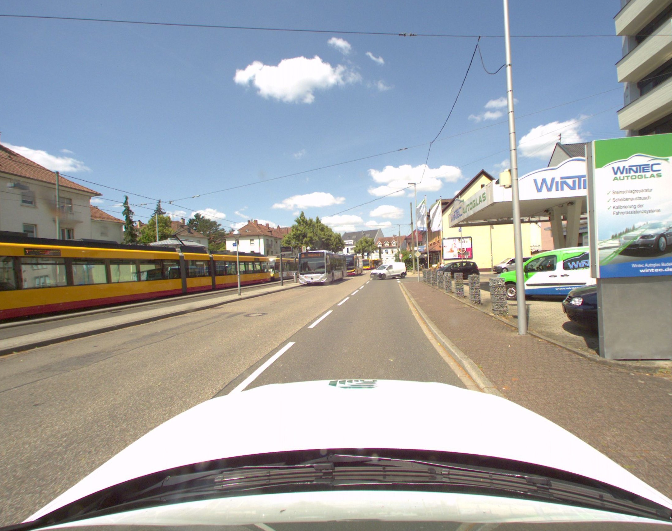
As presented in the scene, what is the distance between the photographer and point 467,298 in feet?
36.9

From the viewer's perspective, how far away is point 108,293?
50.2ft

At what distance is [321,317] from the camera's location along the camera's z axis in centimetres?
896

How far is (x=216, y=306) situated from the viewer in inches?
533

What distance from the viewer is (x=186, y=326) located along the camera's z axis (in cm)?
847

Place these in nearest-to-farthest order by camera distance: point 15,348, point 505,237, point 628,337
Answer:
point 628,337
point 15,348
point 505,237

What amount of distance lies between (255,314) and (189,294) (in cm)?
1420

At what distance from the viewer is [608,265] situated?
402cm

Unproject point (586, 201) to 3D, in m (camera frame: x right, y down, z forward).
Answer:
(3.61, -0.90, 4.13)

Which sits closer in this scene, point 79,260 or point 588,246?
point 588,246

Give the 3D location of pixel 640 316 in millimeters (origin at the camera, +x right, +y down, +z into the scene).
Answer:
(4261, 711, 3989)

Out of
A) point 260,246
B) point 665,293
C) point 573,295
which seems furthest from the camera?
point 260,246

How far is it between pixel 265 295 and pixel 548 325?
14.7 m

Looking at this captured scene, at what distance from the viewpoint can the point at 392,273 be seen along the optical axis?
1270 inches

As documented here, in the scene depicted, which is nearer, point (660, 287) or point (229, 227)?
point (660, 287)

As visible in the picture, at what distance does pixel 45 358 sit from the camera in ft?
18.8

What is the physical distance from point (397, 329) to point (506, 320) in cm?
249

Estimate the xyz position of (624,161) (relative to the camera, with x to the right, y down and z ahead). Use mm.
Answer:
(3983, -1415, 3949)

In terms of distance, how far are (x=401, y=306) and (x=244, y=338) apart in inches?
243

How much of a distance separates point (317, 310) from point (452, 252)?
32.4 metres

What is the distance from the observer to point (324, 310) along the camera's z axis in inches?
414

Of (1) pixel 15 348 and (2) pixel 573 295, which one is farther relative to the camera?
(1) pixel 15 348

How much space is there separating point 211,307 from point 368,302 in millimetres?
6791
